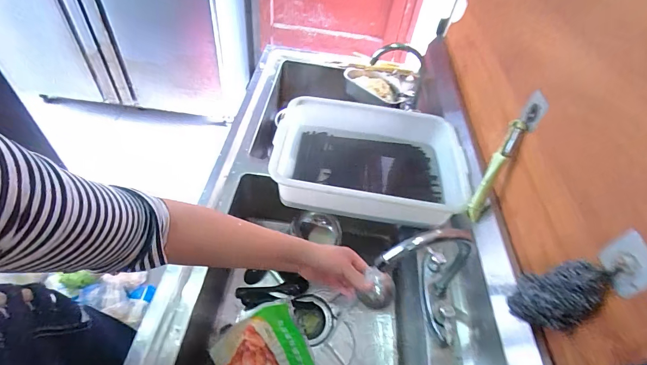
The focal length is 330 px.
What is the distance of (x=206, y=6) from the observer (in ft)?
4.655

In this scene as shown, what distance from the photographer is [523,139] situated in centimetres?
56.1

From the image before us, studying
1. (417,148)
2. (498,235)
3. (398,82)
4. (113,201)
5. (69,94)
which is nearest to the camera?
(113,201)

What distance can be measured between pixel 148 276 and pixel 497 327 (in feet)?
3.904

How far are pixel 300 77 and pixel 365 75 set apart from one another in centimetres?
21.7

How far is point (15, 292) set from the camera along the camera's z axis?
41.3 cm

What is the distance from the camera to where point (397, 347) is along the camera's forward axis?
0.718 m

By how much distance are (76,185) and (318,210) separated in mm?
476

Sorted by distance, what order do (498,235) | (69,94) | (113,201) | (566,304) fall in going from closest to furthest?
(113,201) → (566,304) → (498,235) → (69,94)

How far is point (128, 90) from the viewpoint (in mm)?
1635

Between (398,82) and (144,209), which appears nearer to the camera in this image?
(144,209)

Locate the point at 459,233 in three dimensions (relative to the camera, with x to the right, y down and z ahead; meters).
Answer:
(0.186, 0.070, 0.454)

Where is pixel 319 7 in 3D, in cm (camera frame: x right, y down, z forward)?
(-2.1, -89.2, 169.0)

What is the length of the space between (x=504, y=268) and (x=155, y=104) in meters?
1.694

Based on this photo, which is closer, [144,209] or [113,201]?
[113,201]

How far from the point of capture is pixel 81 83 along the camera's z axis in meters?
1.628

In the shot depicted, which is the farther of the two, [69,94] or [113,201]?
[69,94]

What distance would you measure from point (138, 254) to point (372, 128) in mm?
630

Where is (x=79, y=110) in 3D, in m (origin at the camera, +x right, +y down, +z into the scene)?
(-1.442, -0.425, 1.954)

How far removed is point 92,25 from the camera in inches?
55.35

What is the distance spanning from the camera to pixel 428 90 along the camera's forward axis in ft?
3.005

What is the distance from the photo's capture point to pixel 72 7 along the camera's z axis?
1.358 metres

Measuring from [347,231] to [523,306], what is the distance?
458 millimetres
